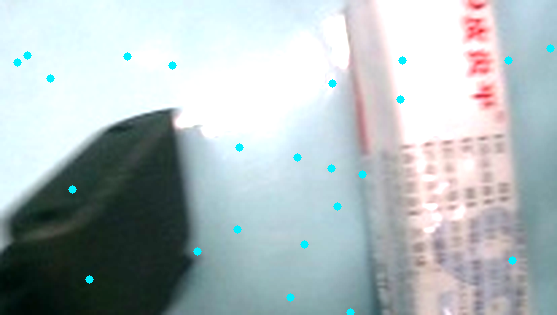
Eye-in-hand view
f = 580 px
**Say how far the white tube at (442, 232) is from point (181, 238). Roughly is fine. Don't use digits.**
four centimetres

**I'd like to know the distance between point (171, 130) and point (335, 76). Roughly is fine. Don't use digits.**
three centimetres

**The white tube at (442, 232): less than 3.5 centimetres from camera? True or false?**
false

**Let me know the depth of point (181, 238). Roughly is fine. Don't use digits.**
nine centimetres

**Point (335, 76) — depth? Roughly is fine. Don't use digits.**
ten centimetres

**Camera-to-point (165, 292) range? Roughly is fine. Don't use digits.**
nine centimetres

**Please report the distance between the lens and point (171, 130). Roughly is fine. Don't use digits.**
nine centimetres

